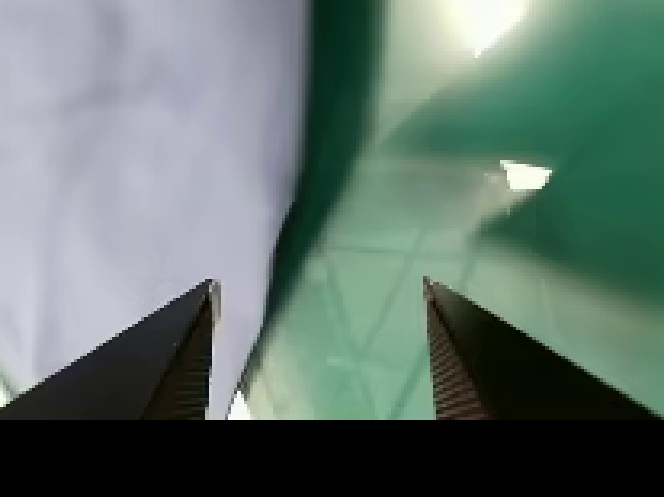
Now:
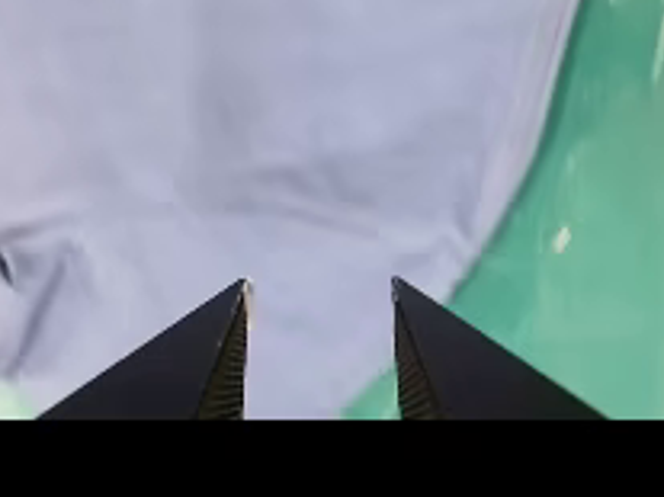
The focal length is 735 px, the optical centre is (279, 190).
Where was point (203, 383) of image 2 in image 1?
on the gripper
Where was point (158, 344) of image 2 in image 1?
on the gripper
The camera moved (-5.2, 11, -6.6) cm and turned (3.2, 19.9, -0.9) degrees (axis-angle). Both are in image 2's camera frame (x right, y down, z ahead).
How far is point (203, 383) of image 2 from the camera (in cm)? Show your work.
In image 1: it moves with the camera, so can't triangulate
Depth ≈ 12.4 cm
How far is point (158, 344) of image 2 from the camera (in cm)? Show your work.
In image 1: it moves with the camera, so can't triangulate
Depth ≈ 13.0 cm
